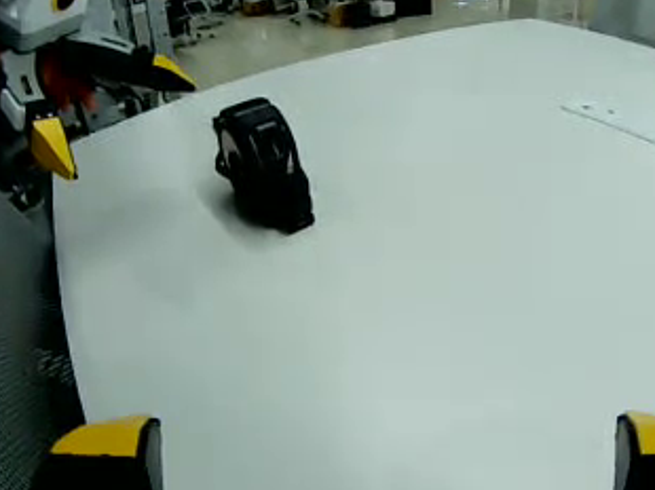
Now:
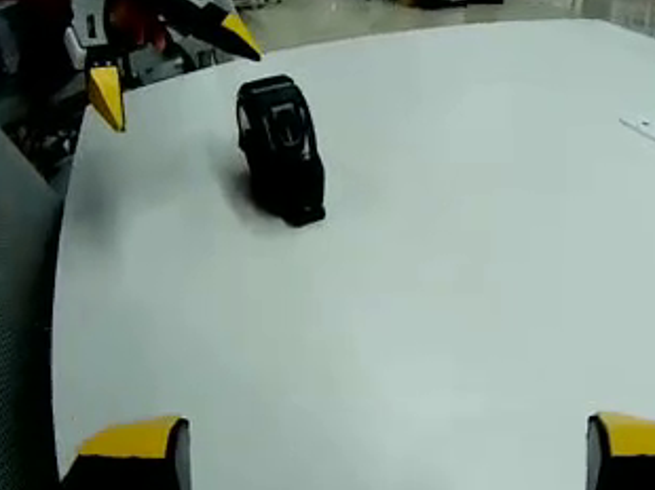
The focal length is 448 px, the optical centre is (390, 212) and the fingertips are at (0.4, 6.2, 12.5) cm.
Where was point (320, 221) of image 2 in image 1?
[310, 229]
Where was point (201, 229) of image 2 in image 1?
[195, 248]
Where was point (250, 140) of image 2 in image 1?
[236, 160]
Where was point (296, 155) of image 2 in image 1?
[282, 169]
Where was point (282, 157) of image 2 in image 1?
[268, 173]
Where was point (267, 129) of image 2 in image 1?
[254, 147]
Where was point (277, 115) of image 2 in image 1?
[263, 133]
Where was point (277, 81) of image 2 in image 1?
[256, 103]
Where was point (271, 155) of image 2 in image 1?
[258, 172]
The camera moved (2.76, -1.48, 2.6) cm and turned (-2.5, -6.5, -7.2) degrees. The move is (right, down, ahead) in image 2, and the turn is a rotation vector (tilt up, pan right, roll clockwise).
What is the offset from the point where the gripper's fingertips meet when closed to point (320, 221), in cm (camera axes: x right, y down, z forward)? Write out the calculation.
Same point in image 1: (310, 229)
Lens distortion: small
Without the rotation = (310, 229) rotated by (2.5, 6.5, 7.2) degrees = (361, 203)
Parallax in x = 361 - 320 = 41 px
Pixels from centre = 361 - 390 = -29 px
Depth = (focal length * move right - pixels from centre * move ahead) / parallax = (448 * 2.76 - (-29) * 2.6) / 41 = (1236.48 - (-75.4)) / 41 = 1311.88 / 41 = 32.0 cm
Right of the camera = (x - centre x) * depth / focal length = (320 - 390) * 32.0 / 448 = -5.0 cm
Down from the camera = (y - centre y) * depth / focal length = (221 - 212) * 32.0 / 448 = 0.6 cm
From the fingertips = (right, down, depth) - fingertips = (-5.0, 0.6, 32.0) - (0.4, 6.2, 12.5) = (-5.4, -5.6, 19.5) cm
Would closing now pinch that exact spot? no
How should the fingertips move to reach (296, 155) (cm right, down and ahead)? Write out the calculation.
Same point in image 1: (282, 169)
Lens distortion: small
Without the rotation = (282, 169) rotated by (2.5, 6.5, 7.2) degrees = (341, 140)
Parallax in x = 341 - 296 = 45 px
Pixels from centre = 341 - 390 = -49 px
Depth = (focal length * move right - pixels from centre * move ahead) / parallax = (448 * 2.76 - (-49) * 2.6) / 45 = (1236.48 - (-127.4)) / 45 = 1363.88 / 45 = 30.3 cm
Right of the camera = (x - centre x) * depth / focal length = (296 - 390) * 30.3 / 448 = -6.4 cm
Down from the camera = (y - centre y) * depth / focal length = (155 - 212) * 30.3 / 448 = -3.9 cm
From the fingertips = (right, down, depth) - fingertips = (-6.4, -3.9, 30.3) - (0.4, 6.2, 12.5) = (-6.8, -10.1, 17.8) cm
Would closing now pinch that exact spot? no
